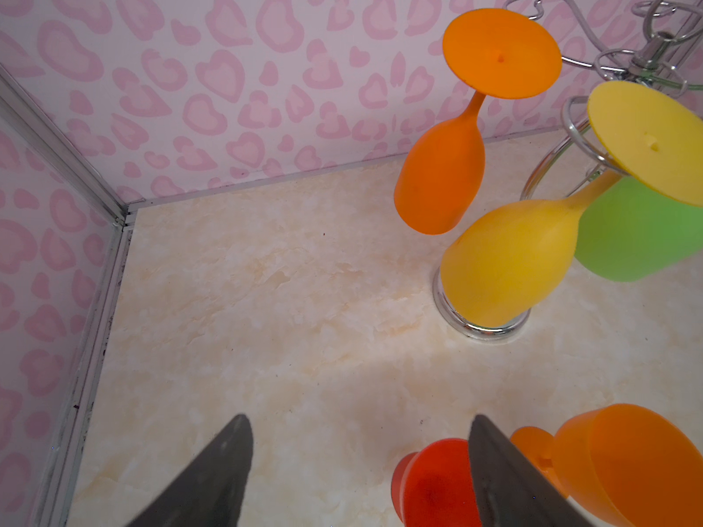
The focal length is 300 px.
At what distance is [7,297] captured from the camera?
0.410 meters

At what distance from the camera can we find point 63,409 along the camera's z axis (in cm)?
45.2

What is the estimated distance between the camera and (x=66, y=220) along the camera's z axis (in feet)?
1.719

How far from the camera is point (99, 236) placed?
0.589 m

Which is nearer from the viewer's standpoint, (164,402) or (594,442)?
(594,442)

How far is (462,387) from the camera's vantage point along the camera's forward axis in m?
0.401

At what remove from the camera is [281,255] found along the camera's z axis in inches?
20.71

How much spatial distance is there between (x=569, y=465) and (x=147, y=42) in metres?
0.690

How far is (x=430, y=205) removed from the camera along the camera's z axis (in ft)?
0.980

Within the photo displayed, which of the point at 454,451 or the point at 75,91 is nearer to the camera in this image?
the point at 454,451

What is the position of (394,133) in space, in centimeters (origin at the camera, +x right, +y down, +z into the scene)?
(9.3, -26.3, 63.5)

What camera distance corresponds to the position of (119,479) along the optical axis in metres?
0.366

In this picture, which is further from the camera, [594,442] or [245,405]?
[245,405]

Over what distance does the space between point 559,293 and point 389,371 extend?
0.980 feet

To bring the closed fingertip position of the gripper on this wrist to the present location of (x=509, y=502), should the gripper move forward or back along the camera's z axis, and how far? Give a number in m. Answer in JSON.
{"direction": "back", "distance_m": 0.025}

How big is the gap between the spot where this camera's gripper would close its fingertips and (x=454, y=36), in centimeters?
22.3

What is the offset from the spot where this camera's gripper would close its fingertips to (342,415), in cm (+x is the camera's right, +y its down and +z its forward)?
(-1.3, 13.7, 29.7)

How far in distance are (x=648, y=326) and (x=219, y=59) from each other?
0.761 metres

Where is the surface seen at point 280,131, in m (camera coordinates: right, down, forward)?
(-0.138, -0.241, 0.582)

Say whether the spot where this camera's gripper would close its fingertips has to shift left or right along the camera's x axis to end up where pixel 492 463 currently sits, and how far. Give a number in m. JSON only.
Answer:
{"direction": "right", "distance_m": 0.036}

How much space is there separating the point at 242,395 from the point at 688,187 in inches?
18.05

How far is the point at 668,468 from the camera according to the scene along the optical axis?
0.754 feet

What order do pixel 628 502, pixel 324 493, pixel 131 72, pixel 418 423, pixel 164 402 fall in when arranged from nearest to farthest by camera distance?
1. pixel 628 502
2. pixel 324 493
3. pixel 418 423
4. pixel 164 402
5. pixel 131 72

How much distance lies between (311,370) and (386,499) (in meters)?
0.171

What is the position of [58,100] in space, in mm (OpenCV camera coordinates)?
(-457, -239, 468)

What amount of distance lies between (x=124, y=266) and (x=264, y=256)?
24.7cm

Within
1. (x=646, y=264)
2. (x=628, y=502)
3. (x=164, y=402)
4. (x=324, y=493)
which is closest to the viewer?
(x=646, y=264)
